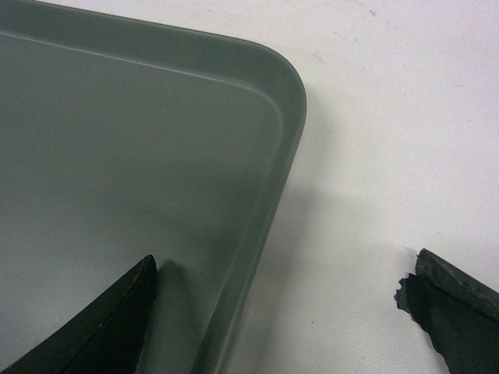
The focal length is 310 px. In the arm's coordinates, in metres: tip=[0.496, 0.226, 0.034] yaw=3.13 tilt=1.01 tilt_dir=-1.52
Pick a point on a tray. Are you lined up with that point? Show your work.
Tray: at (150, 135)
Going straight down, the gripper lands at: (283, 266)
Offset right in the image ≈ -0.052 m
Offset up in the image ≈ 0.050 m
Image right, in the arm's axes = (cos(yaw), sin(yaw)) = (cos(3.13), sin(3.13)) = (-1.000, 0.012)
Image up, in the arm's axes = (-sin(yaw), cos(yaw)) = (-0.012, -1.000)
Move = offset right * image right + offset up * image up = -0.052 * (-1.000, 0.012) + 0.050 * (-0.012, -1.000) = (0.051, -0.051) m
New position = tip + move = (0.496, 0.226) + (0.051, -0.051) = (0.547, 0.175) m
Length of the move = sqrt(0.051^2 + (-0.051)^2) = 0.072 m
Lined up (within 0.02 m)? 0.072 >= 0.02, so no
